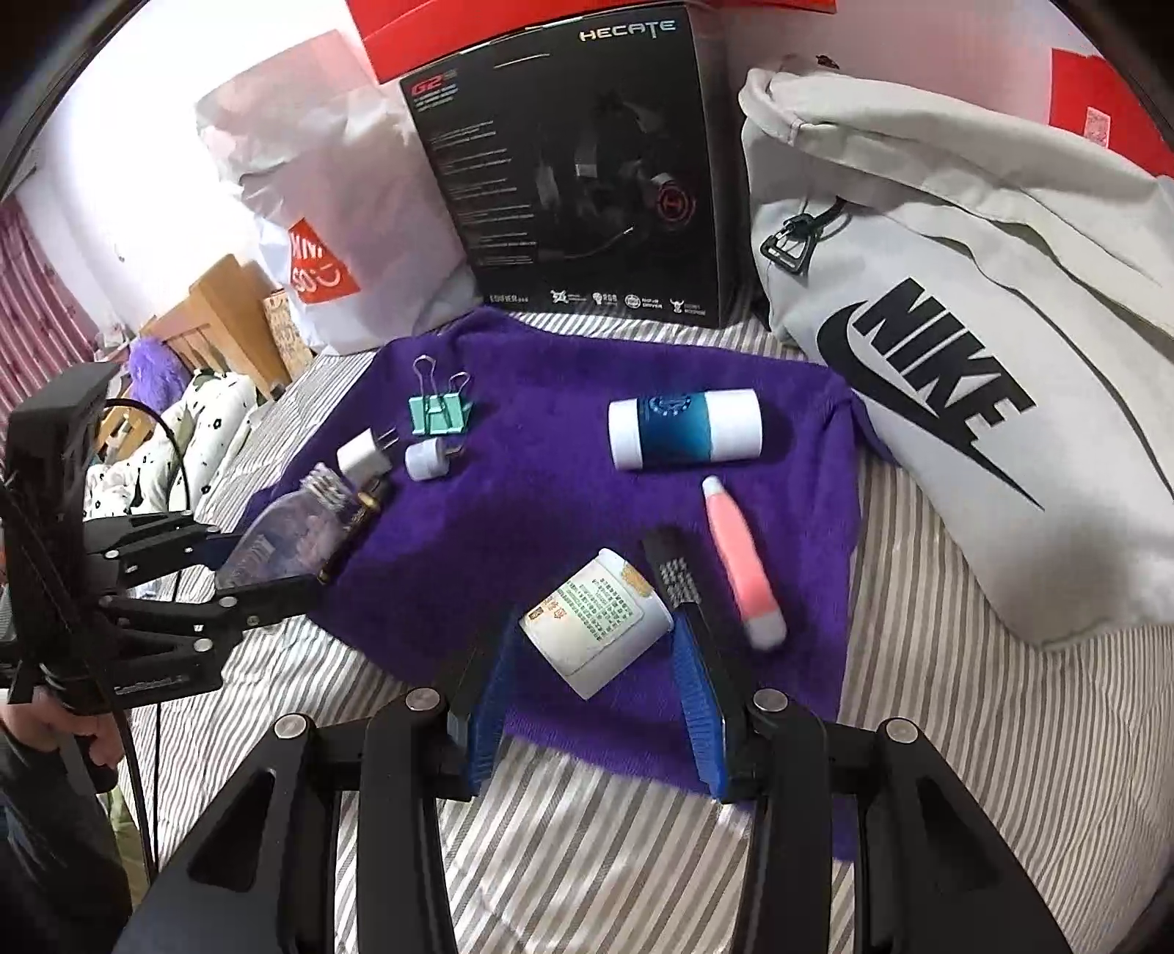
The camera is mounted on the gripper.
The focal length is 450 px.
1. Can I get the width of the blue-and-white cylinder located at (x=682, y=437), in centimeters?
about 3.6 cm
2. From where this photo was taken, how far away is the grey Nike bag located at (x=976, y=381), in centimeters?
about 12.9 cm
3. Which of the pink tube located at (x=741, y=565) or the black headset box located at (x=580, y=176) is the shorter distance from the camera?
the pink tube
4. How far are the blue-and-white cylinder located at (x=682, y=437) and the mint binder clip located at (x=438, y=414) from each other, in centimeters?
about 16.5 cm
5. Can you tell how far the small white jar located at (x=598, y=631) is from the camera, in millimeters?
about 105 mm
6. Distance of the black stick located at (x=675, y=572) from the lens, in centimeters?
about 19.1 cm
